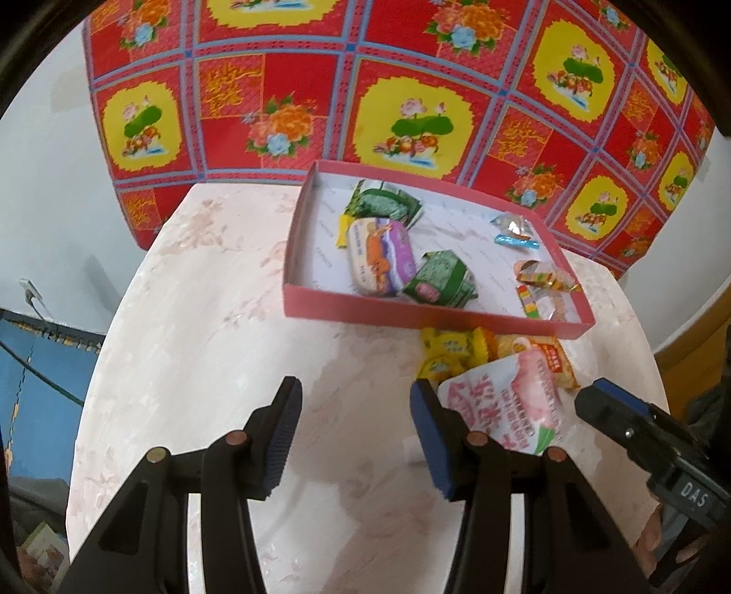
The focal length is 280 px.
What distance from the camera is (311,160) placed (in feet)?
0.843

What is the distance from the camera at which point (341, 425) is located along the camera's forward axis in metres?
0.149

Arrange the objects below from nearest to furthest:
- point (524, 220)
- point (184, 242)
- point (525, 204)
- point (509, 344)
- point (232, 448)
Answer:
point (232, 448) < point (509, 344) < point (184, 242) < point (524, 220) < point (525, 204)

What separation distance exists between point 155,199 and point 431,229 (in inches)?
13.15

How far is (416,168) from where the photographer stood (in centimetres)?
26.5

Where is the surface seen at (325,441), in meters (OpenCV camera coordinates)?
(-0.016, 0.071, 0.142)

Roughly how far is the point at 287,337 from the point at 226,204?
161 mm

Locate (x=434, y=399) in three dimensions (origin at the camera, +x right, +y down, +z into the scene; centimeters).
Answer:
(3.1, 3.3, 10.0)

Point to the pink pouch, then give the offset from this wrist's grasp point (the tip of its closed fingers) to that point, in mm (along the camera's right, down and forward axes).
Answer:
[502, 411], offset (82, 20, 0)

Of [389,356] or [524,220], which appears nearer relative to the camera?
[389,356]

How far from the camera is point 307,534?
0.361 ft

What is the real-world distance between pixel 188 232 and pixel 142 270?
0.054 m

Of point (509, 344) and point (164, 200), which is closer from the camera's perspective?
point (509, 344)

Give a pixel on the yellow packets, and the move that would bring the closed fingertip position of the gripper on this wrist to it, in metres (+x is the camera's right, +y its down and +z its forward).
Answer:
[450, 352], offset (0.062, -0.009, 0.041)

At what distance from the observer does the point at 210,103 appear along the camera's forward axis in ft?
0.613

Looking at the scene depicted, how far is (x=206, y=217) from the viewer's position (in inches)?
8.84

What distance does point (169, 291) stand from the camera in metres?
0.175

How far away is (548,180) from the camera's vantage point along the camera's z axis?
0.831ft

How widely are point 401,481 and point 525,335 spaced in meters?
0.142
